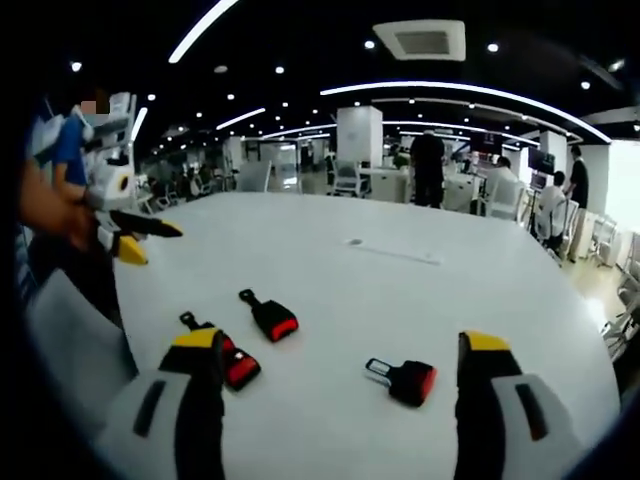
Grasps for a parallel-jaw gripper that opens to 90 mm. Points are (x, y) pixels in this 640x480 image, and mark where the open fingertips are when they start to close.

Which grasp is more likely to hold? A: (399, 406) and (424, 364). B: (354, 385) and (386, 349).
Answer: A

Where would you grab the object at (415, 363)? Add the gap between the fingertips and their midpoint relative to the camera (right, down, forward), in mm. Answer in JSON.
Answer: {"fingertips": [[382, 404], [415, 356]], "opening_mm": 85, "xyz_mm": [85, 165, 208]}

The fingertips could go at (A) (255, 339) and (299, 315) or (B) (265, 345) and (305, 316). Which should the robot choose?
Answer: A

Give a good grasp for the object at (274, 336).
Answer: [[244, 326], [281, 302]]

